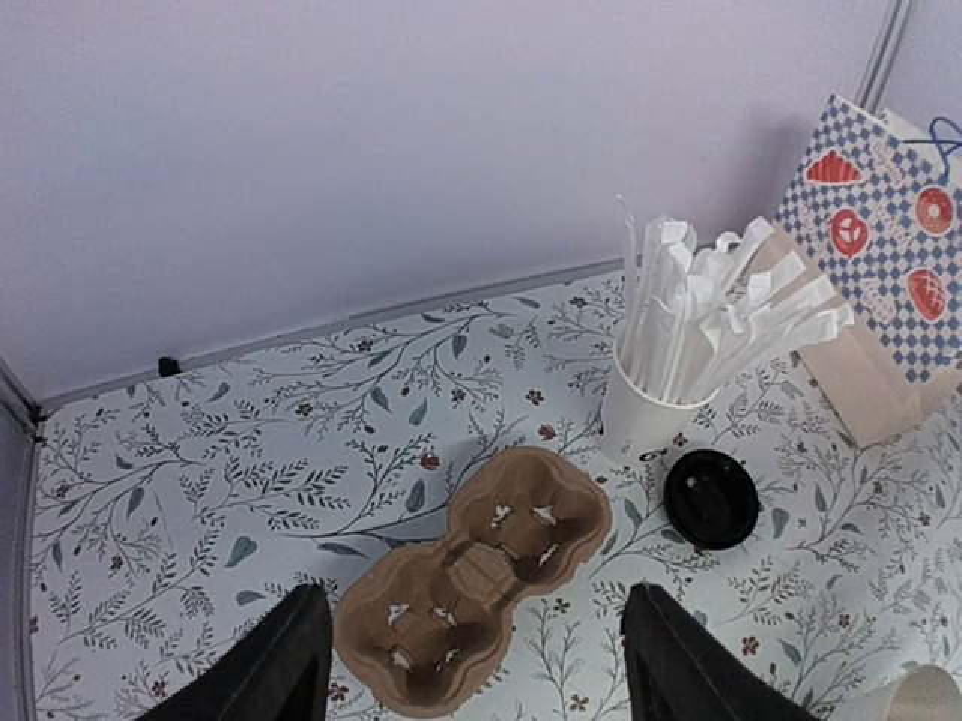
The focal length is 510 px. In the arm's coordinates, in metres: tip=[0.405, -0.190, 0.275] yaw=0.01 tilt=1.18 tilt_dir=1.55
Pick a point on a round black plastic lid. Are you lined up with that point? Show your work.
Round black plastic lid: pixel (710, 491)
Going straight down, the gripper lands at: (452, 691)
Gap right in the image: about 0.222 m
Gap up in the image: about 0.159 m
Image right, in the arm's axes = (cos(yaw), sin(yaw)) = (cos(0.01), sin(0.01)) = (1.000, 0.010)
Image up, in the arm's axes = (-sin(yaw), cos(yaw)) = (-0.010, 1.000)
Move = gap right * image right + gap up * image up = 0.222 * (1.000, 0.010) + 0.159 * (-0.010, 1.000) = (0.220, 0.161) m
Target = tip + move = (0.405, -0.190) + (0.220, 0.161) = (0.625, -0.029) m
Length of the move = sqrt(0.220^2 + 0.161^2) = 0.273 m
Lined up (within 0.02 m)? 0.273 >= 0.02, so no
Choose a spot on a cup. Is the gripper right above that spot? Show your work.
Cup: pixel (639, 424)
Going straight down, the gripper lands at: (452, 691)
Gap right in the image: about 0.134 m
Gap up in the image: about 0.184 m
Image right, in the arm's axes = (cos(yaw), sin(yaw)) = (cos(0.01), sin(0.01)) = (1.000, 0.010)
Image up, in the arm's axes = (-sin(yaw), cos(yaw)) = (-0.010, 1.000)
Move = gap right * image right + gap up * image up = 0.134 * (1.000, 0.010) + 0.184 * (-0.010, 1.000) = (0.132, 0.185) m
Target = tip + move = (0.405, -0.190) + (0.132, 0.185) = (0.537, -0.005) m
Length of the move = sqrt(0.132^2 + 0.185^2) = 0.227 m
Lined up (within 0.02 m)? 0.227 >= 0.02, so no
